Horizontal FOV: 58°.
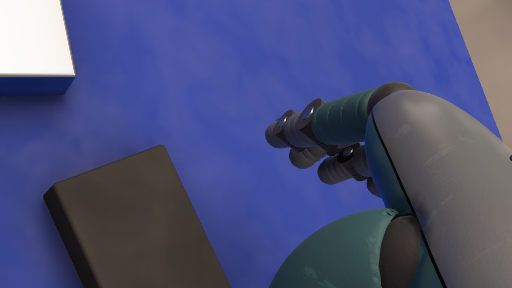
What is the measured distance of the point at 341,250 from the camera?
0.099 m

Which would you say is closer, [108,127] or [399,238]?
[399,238]

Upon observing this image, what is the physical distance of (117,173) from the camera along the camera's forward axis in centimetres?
22.2

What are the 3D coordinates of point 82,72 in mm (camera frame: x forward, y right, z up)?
(254, -96, 40)

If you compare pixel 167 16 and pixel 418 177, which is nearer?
pixel 418 177

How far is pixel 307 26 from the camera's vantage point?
14.98 inches

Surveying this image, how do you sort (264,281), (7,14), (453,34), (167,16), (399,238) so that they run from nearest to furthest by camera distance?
(399,238)
(7,14)
(264,281)
(167,16)
(453,34)

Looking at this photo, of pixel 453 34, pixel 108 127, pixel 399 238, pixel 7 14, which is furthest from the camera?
pixel 453 34

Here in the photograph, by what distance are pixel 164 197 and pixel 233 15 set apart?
16.1 centimetres

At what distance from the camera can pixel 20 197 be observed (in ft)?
0.709

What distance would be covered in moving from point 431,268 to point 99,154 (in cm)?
19.8

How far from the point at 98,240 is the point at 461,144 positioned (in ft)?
0.533

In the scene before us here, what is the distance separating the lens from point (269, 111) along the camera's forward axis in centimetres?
32.6

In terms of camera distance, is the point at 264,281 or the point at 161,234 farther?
the point at 264,281

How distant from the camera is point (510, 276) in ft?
0.244

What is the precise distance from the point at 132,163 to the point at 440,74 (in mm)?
371

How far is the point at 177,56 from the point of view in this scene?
0.294m

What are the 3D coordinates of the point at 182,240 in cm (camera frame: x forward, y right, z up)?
(23.0, -3.7, -4.8)

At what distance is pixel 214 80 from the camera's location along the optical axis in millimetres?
306

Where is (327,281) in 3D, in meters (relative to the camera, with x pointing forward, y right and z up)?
(0.099, 0.015, -0.030)

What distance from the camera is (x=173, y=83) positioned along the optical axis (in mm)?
286

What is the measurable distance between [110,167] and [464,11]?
6.307 feet
